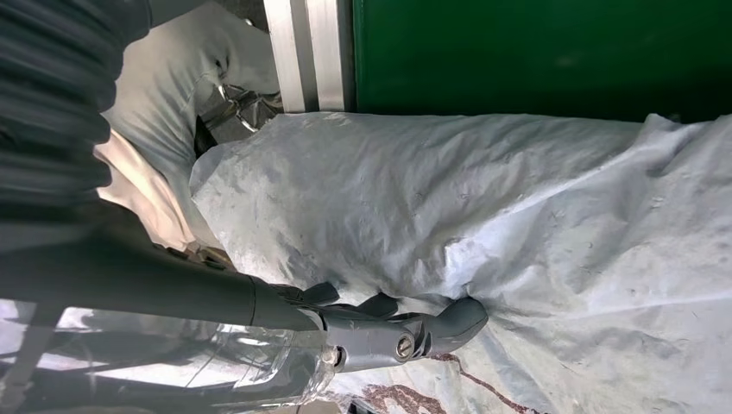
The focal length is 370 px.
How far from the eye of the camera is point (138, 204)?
832 mm

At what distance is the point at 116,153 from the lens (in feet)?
2.528

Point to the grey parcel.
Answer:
(483, 224)
